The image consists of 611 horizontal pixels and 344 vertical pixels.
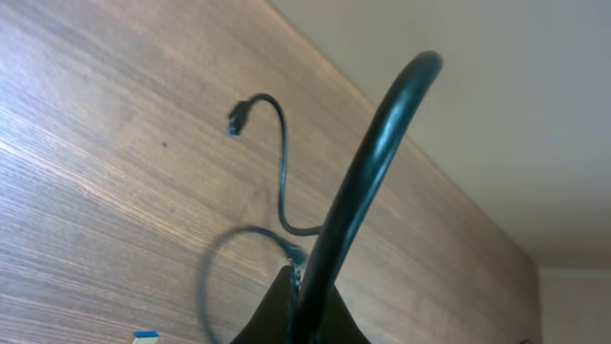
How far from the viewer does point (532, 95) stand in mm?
484

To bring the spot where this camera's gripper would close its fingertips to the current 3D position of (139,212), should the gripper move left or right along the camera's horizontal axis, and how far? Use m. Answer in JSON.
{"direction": "left", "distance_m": 0.170}

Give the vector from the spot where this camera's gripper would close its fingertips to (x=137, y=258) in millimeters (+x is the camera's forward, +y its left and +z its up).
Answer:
(211, 166, -51)

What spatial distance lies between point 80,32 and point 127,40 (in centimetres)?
4.3

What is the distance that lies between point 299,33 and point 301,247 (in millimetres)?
349

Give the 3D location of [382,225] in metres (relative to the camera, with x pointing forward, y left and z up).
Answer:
(0.541, -0.133, -0.091)

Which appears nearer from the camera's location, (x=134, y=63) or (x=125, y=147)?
(x=125, y=147)

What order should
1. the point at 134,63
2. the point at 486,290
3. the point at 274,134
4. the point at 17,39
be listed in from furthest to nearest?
the point at 486,290 > the point at 274,134 > the point at 134,63 > the point at 17,39

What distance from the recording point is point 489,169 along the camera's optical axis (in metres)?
0.658

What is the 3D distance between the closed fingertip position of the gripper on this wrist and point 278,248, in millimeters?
319

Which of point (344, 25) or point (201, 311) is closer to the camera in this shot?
point (201, 311)

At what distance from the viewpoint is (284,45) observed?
1.619 feet

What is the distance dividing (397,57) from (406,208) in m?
0.275

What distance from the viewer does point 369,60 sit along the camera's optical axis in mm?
526

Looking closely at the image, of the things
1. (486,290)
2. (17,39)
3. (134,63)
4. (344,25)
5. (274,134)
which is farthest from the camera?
(486,290)

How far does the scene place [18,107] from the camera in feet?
0.903

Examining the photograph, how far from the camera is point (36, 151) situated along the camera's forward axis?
0.905 ft

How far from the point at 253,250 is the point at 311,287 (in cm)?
32.8

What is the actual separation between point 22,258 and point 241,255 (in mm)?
199

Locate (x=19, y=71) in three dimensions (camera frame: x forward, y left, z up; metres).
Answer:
(0.282, 0.263, 0.093)

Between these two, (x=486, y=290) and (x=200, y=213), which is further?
(x=486, y=290)

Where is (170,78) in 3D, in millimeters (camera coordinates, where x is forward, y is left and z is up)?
(367, 162, 112)

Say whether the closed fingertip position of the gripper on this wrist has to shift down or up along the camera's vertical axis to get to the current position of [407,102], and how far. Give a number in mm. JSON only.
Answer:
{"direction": "up", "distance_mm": 47}

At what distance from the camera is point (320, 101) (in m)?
0.514

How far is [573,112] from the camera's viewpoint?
48.6cm

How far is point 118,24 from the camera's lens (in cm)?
34.4

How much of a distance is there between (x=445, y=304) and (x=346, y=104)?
433 mm
